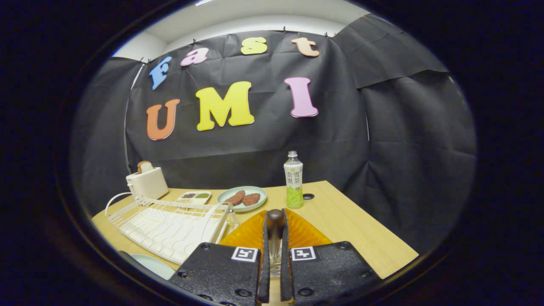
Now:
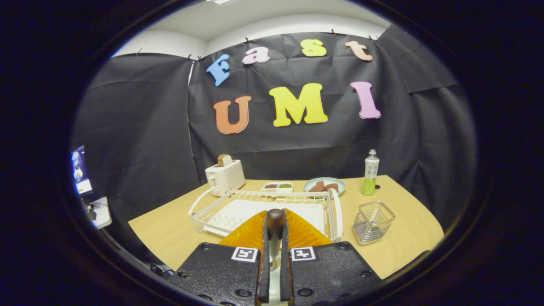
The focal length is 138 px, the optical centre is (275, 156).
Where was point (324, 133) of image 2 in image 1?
[250, 135]
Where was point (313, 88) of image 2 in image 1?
[240, 86]
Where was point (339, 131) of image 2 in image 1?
[267, 133]
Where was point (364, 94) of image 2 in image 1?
[299, 90]
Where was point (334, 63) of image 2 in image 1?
[272, 60]
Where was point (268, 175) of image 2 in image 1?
[192, 183]
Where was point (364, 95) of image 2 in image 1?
[298, 92]
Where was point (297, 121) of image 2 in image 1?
[221, 124]
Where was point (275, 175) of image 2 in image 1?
[199, 183]
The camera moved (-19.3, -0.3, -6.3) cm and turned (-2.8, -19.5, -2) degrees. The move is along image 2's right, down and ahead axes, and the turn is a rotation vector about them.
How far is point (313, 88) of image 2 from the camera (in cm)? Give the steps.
Same point in image 1: (240, 86)
Lens distortion: too large to triangulate
Estimated depth ≈ 76.7 cm
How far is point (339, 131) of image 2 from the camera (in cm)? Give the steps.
Same point in image 1: (267, 133)
Lens distortion: too large to triangulate
Estimated depth ≈ 77.0 cm
